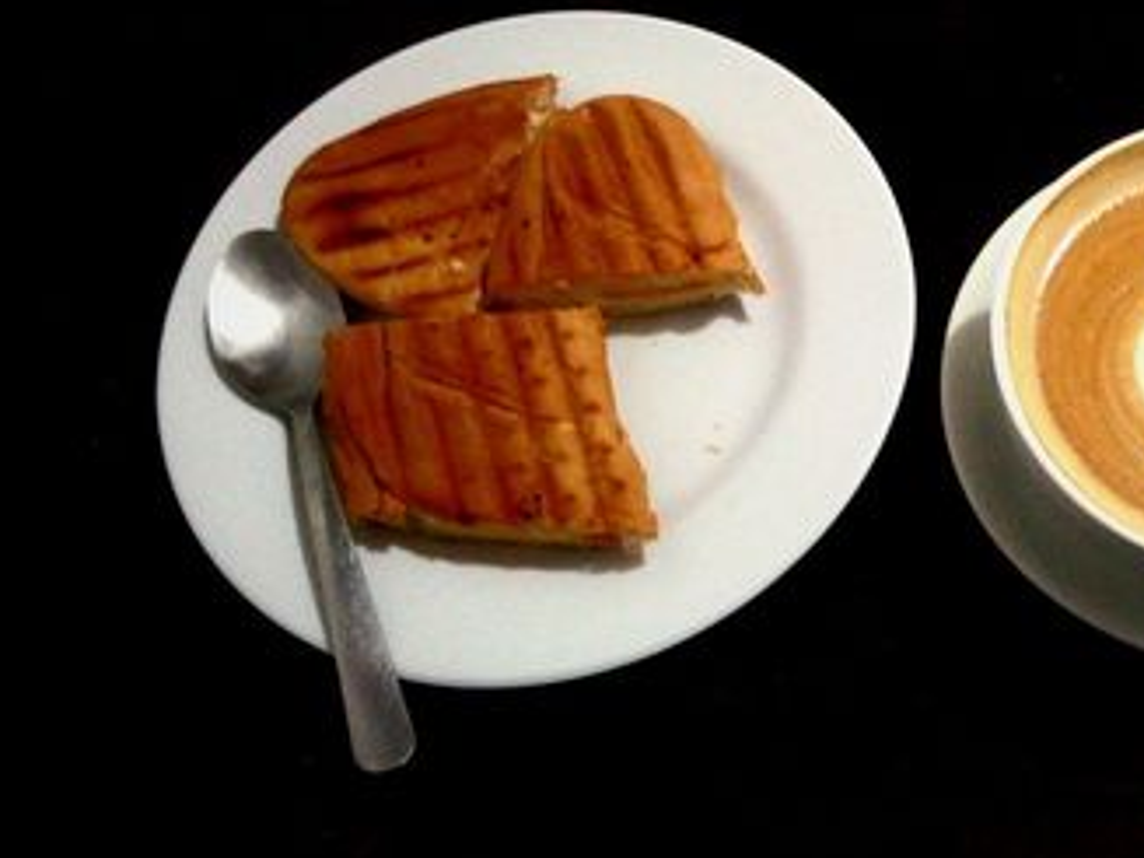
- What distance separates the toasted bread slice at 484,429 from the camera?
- About 48 centimetres
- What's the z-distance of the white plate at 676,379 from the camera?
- About 51 centimetres
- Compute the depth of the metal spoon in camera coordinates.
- About 50 centimetres
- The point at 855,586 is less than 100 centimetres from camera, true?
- Yep
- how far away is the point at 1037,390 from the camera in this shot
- About 45 centimetres
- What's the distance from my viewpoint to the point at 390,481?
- About 47 centimetres
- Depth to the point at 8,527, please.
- About 51 centimetres
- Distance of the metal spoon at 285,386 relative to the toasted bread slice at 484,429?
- About 6 centimetres
